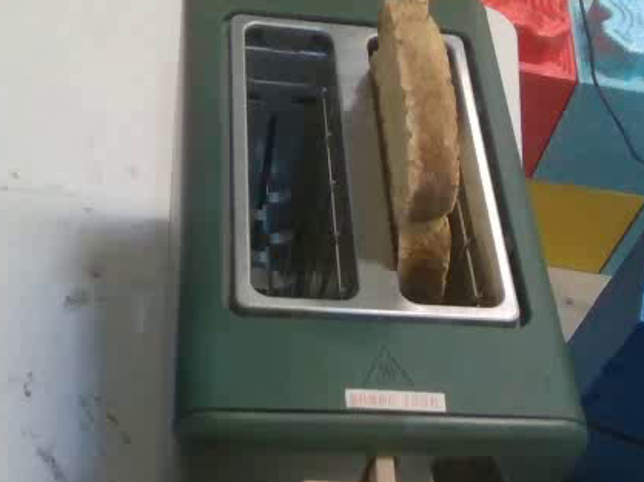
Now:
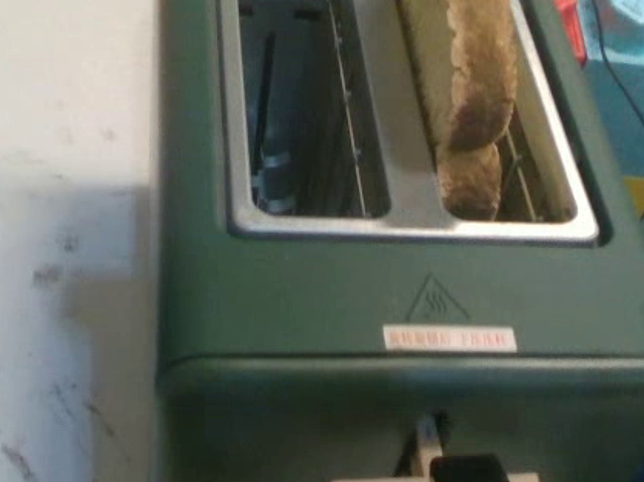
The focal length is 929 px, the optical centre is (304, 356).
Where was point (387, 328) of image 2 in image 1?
[348, 391]
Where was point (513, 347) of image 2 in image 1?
[443, 408]
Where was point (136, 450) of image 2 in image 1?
[148, 455]
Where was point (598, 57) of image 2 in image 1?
[589, 81]
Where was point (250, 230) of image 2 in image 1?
[248, 307]
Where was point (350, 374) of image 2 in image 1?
[319, 426]
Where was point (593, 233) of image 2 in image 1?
[516, 315]
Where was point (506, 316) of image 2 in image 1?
[440, 383]
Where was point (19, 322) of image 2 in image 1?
[51, 340]
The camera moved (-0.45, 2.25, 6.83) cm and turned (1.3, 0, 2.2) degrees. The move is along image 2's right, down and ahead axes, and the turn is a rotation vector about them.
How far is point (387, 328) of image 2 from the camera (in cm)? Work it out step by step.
Same point in image 1: (348, 391)
Lens distortion: small
Corrected for the turn = (348, 391) rotated by (-1.3, 0, -2.2) degrees = (350, 410)
Shift in y = 410 - 328 = 82 px
Pixels from centre = 410 - 356 = 54 px
Depth = (focal length × move down - pixels from centre × move ahead) / shift = (929 × 2.25 - 54 × 6.83) / 82 = (2090.25 - 368.82) / 82 = 1721.43 / 82 = 21.0 cm
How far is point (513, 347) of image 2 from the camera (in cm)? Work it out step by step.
Same point in image 1: (443, 408)
Lens distortion: small
Corrected for the turn = (443, 408) rotated by (-1.3, 0, -2.2) degrees = (446, 424)
Shift in y = 424 - 347 = 77 px
Pixels from centre = 424 - 356 = 68 px
Depth = (focal length × move down - pixels from centre × move ahead) / shift = (929 × 2.25 - 68 × 6.83) / 77 = (2090.25 - 464.44) / 77 = 1625.81 / 77 = 21.1 cm
